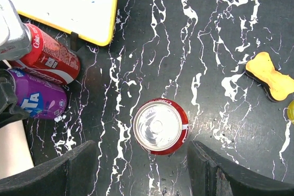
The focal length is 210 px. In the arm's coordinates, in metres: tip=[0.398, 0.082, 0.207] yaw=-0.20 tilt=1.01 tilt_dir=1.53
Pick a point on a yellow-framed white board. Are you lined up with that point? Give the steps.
Yellow-framed white board: pixel (63, 13)
Going straight down, the gripper lands at: (160, 144)
Error right in the picture ≈ -0.177 m
Error up in the picture ≈ 0.218 m
Picture right, in the arm's axes = (cos(yaw), sin(yaw)) = (cos(-0.20), sin(-0.20)) = (0.980, -0.199)
Picture up, in the arm's axes = (-sin(yaw), cos(yaw)) = (0.199, 0.980)
Move = error right × picture right + error up × picture up = -0.177 × (0.980, -0.199) + 0.218 × (0.199, 0.980) = (-0.130, 0.249) m
Target = tip + move = (0.398, 0.082) + (-0.130, 0.249) = (0.268, 0.331) m
Distance to move = √((-0.130)² + 0.249²) = 0.281 m
Lined up (within 0.02 m)? 0.281 ≥ 0.02, so no
